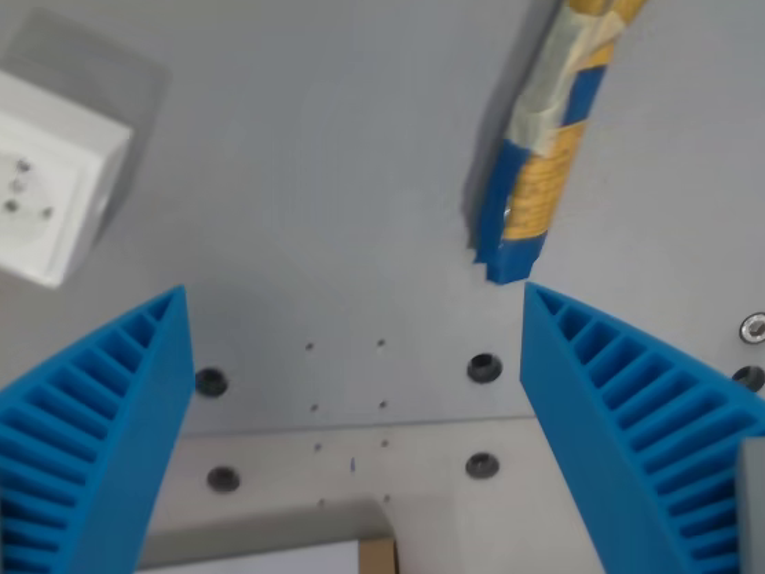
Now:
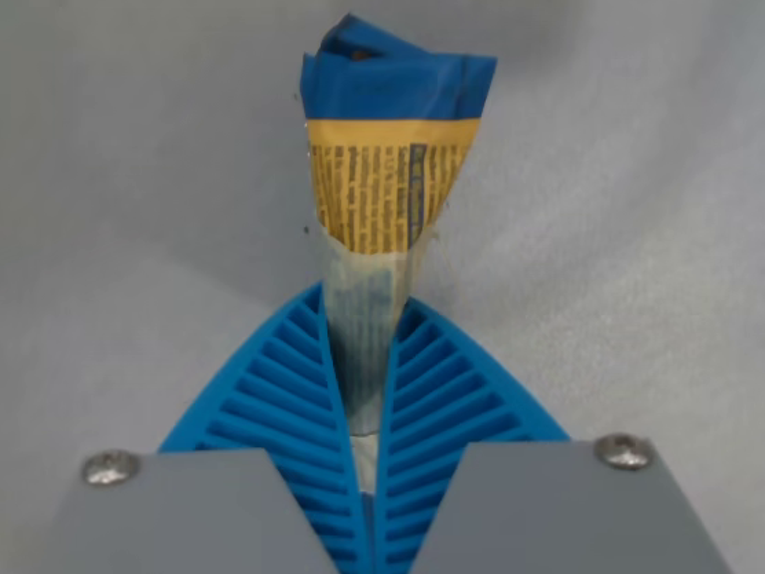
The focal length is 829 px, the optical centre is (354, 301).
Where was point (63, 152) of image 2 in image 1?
out of view
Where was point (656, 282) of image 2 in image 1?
[746, 120]
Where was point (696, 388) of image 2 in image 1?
[740, 194]
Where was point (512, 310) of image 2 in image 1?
[664, 112]
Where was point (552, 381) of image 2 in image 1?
[666, 165]
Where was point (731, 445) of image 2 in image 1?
[745, 236]
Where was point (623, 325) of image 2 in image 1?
[718, 141]
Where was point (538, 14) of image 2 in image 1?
out of view
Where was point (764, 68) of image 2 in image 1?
out of view
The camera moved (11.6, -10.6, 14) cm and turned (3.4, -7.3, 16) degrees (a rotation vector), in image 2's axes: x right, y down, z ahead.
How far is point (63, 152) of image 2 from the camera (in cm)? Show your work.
In image 1: out of view, so can't triangulate
Estimated depth ~ 19.8 cm
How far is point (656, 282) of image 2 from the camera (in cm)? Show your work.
In image 1: (746, 120)
Lens distortion: small
Without the rotation = (746, 120) rotated by (-3.4, 7.3, -16) degrees = (812, 39)
Shift in y = 39 - 282 = -243 px
Pixels from centre = 39 - 301 = -262 px
Depth = (focal length * move down - pixels from centre * move ahead) / shift = (829 * (-10.6) - (-262) * 14) / (-243) = (-8787.4 - (-3668)) / (-243) = -5119.4 / (-243) = 21.1 cm
